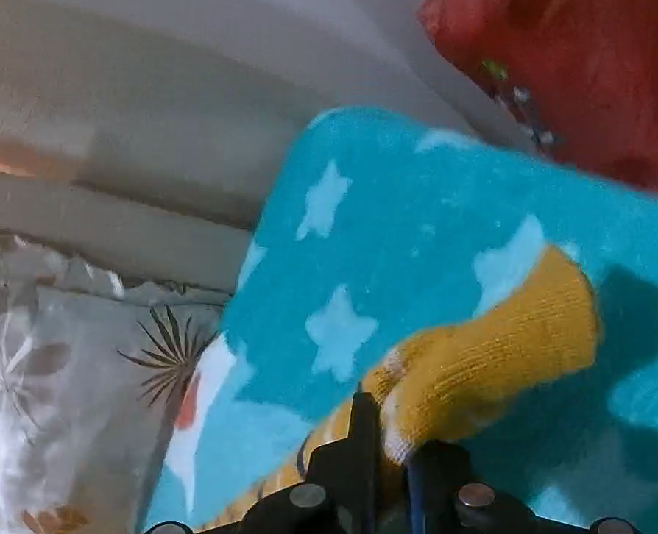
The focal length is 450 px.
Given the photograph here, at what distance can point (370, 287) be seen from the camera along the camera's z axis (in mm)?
268

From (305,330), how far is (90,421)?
0.855 ft

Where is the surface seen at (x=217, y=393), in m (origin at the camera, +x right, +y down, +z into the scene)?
(-0.093, 0.102, 0.354)

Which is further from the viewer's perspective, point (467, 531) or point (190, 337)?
point (190, 337)

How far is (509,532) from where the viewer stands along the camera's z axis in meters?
0.059

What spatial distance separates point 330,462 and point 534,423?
116 millimetres

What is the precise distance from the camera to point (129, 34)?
1.174ft

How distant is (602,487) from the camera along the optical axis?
13.0 centimetres

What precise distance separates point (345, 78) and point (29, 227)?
39.6 cm

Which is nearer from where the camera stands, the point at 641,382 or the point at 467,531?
the point at 467,531

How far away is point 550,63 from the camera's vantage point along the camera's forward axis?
0.387 meters

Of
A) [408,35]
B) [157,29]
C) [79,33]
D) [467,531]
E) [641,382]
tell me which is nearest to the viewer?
[467,531]

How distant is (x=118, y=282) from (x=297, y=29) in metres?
0.341

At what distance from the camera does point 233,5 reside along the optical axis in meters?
0.435

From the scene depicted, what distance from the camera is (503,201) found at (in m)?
0.218

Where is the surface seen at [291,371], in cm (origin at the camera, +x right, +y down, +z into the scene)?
(-2.6, 6.9, 29.3)

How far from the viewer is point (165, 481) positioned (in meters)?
0.399

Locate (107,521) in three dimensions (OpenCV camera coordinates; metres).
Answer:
(-0.269, 0.290, 0.422)

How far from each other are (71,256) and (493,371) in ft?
1.206

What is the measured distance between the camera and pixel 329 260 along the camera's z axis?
0.309 m

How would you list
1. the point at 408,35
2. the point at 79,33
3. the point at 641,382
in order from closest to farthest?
the point at 641,382 → the point at 79,33 → the point at 408,35

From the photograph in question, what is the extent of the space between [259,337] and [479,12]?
1.161ft

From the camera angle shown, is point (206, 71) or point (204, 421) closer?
point (204, 421)
